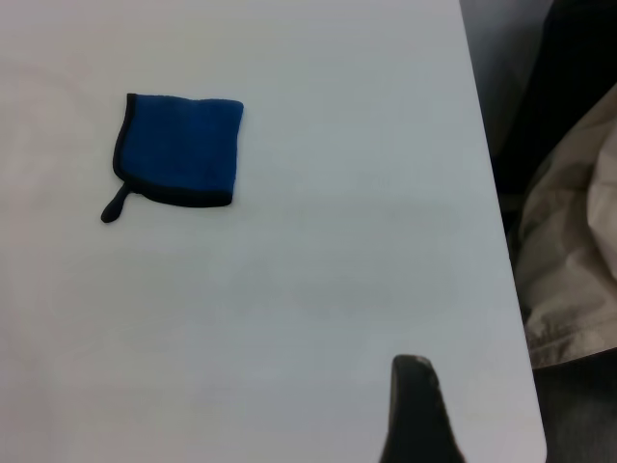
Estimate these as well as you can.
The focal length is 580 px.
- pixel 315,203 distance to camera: 54.8cm
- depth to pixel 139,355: 47.0cm
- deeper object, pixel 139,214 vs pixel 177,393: pixel 139,214
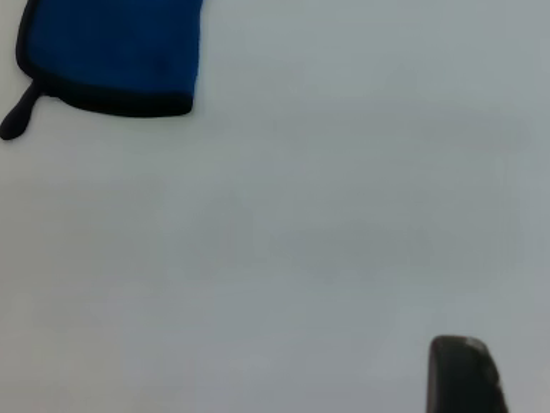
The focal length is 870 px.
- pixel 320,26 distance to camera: 57.4cm
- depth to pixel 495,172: 52.9cm
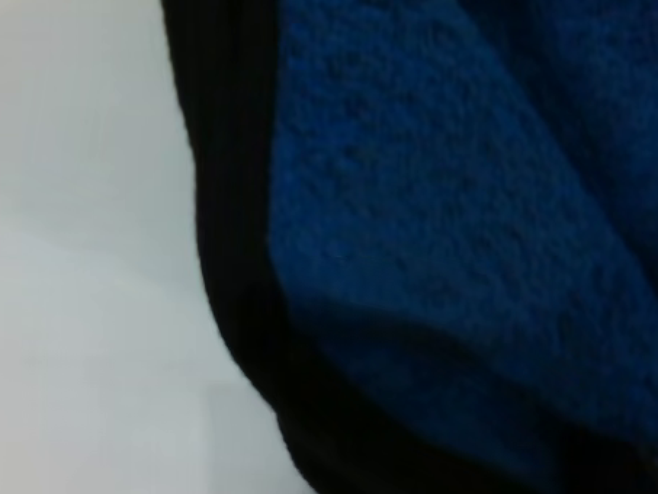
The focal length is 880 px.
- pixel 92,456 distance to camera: 14.6cm
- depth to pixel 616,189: 13.2cm
